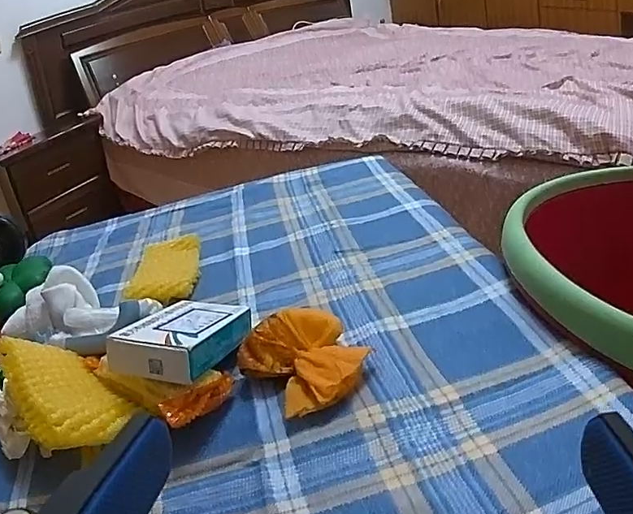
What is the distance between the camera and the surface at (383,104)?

Looks like 102.5 centimetres.

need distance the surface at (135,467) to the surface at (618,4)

Approximately 324.0 centimetres.

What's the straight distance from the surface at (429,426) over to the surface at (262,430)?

I get 8.3 centimetres.

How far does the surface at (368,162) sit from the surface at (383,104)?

approx 52.8 centimetres

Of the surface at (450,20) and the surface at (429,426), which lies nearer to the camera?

Going with the surface at (429,426).

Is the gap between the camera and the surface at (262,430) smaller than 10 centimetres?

no

